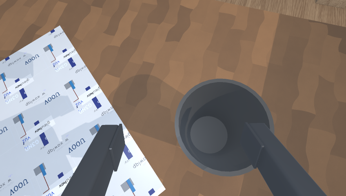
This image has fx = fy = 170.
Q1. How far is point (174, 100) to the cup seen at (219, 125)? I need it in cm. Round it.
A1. 6 cm

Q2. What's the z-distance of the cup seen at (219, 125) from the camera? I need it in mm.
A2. 201 mm

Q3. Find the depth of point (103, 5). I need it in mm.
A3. 279 mm

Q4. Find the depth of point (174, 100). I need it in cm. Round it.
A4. 22 cm

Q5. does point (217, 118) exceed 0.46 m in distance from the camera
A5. no

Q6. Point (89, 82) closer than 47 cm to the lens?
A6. yes

